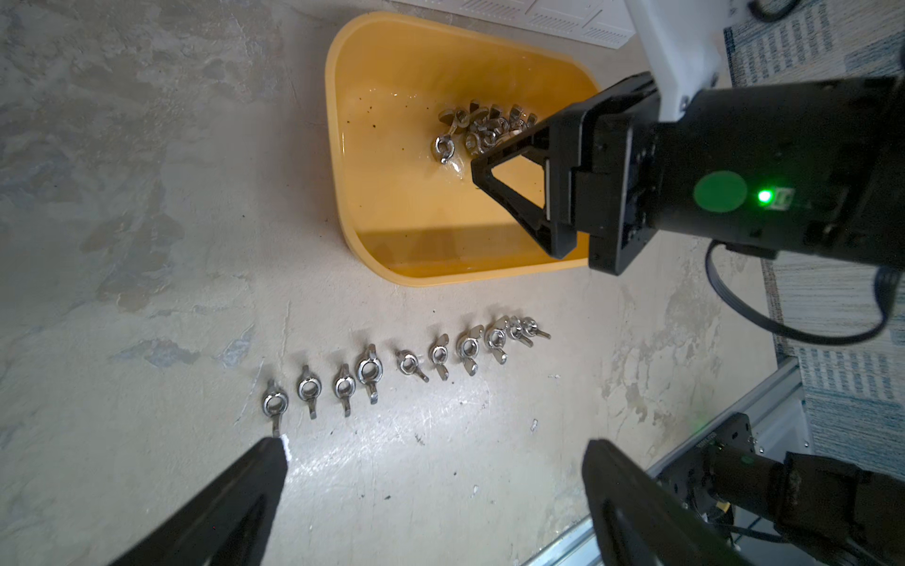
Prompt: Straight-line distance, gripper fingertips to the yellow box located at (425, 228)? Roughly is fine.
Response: The fingertips are 19 centimeters from the yellow box located at (425, 228).

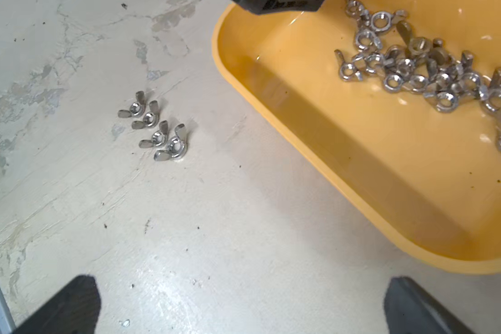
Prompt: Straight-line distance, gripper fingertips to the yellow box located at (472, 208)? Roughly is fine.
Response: The fingertips are 20 centimeters from the yellow box located at (472, 208).

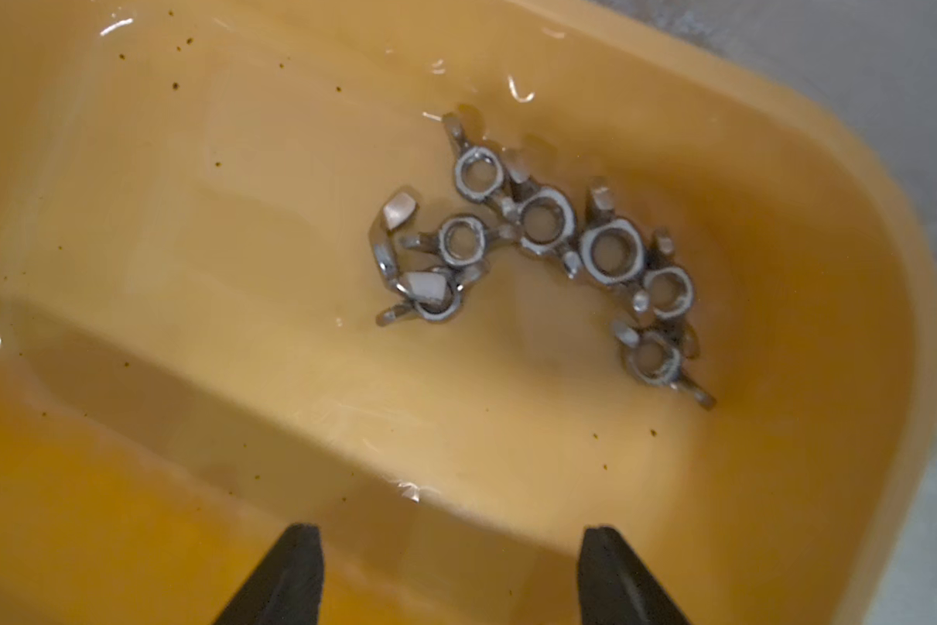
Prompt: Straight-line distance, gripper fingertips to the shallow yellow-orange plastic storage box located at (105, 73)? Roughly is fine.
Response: The fingertips are 18 centimeters from the shallow yellow-orange plastic storage box located at (105, 73).

